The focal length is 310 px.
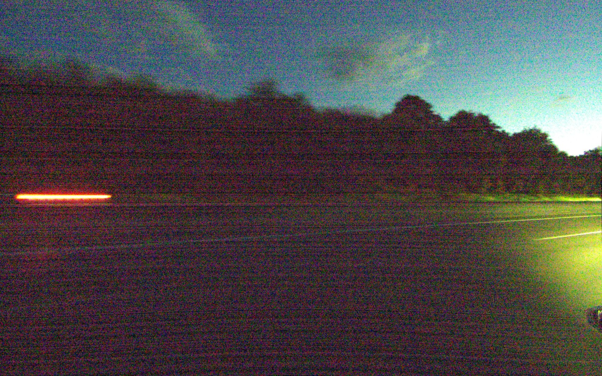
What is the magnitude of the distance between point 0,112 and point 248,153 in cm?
2045

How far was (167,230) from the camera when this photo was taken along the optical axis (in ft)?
29.0

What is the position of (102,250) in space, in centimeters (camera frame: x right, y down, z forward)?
(-449, 130, 689)

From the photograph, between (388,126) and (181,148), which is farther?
(388,126)

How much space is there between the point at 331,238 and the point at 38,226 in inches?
296

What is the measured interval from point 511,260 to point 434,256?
5.31 feet

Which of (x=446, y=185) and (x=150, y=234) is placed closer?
(x=150, y=234)

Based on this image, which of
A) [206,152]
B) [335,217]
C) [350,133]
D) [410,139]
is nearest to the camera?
[335,217]

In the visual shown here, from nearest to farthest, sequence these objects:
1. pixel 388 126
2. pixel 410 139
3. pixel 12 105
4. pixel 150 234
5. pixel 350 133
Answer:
pixel 150 234
pixel 12 105
pixel 350 133
pixel 388 126
pixel 410 139

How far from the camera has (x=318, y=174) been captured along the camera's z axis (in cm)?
3952

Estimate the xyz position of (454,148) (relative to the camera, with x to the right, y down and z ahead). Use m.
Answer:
(24.66, -6.60, 50.36)

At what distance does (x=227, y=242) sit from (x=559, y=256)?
829 centimetres

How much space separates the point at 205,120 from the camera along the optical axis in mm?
29913

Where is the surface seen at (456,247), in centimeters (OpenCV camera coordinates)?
(413, 147, 831)

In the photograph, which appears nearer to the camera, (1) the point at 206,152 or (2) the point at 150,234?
(2) the point at 150,234

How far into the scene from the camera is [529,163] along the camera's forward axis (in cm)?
5838

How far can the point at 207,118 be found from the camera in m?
30.0

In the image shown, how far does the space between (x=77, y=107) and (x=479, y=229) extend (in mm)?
29615

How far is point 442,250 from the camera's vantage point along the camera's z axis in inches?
303

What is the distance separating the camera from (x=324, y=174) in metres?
39.0

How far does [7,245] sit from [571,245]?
1468 cm

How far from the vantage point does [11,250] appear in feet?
22.2

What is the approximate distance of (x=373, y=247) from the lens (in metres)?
7.87
